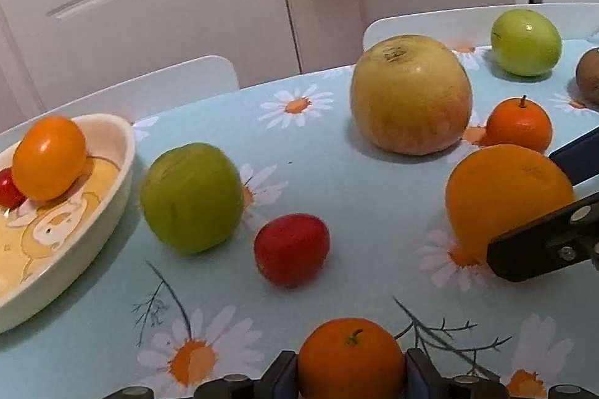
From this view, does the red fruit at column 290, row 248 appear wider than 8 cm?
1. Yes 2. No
2
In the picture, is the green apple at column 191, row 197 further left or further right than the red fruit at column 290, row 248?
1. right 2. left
2
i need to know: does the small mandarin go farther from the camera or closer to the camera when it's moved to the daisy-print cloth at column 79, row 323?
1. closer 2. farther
2
